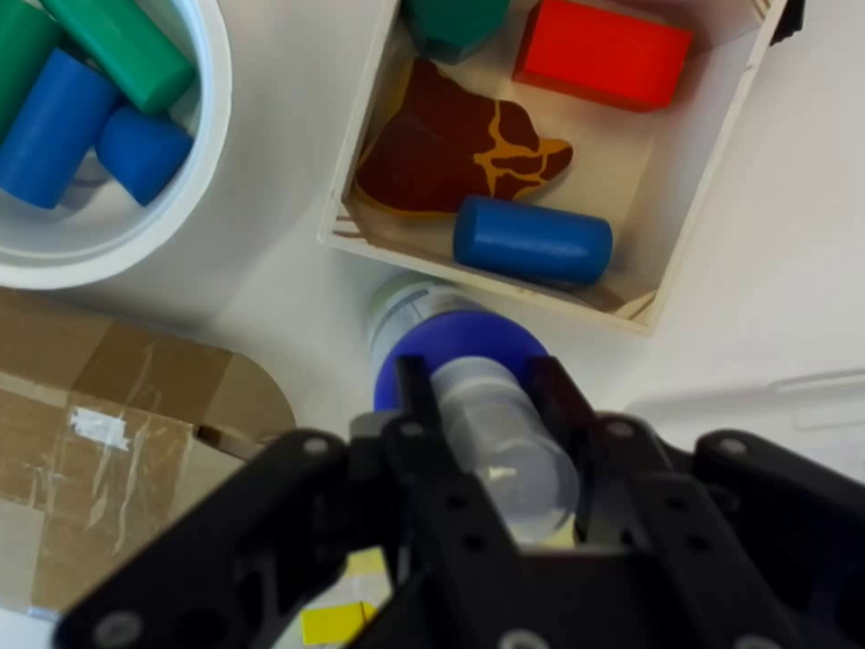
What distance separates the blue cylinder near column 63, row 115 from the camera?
0.270 metres
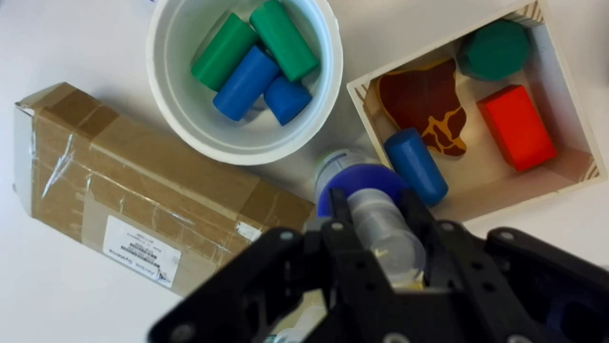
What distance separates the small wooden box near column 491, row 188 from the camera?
0.295 metres
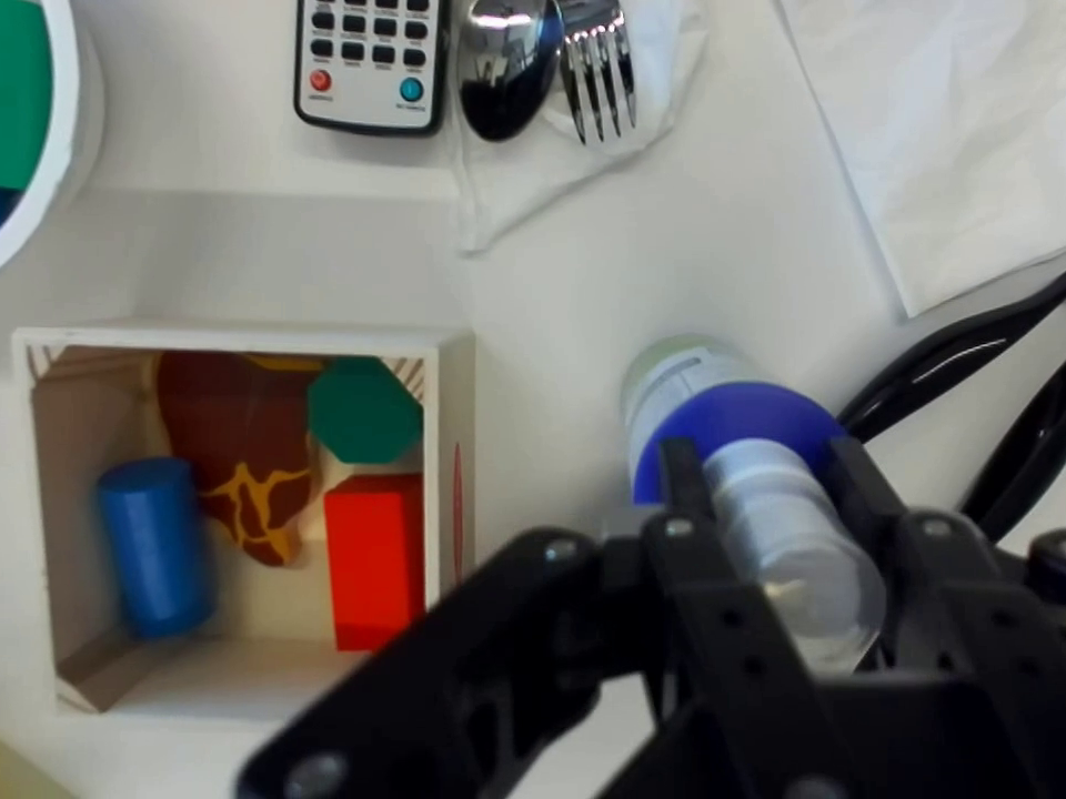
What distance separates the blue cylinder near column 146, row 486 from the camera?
0.286 metres
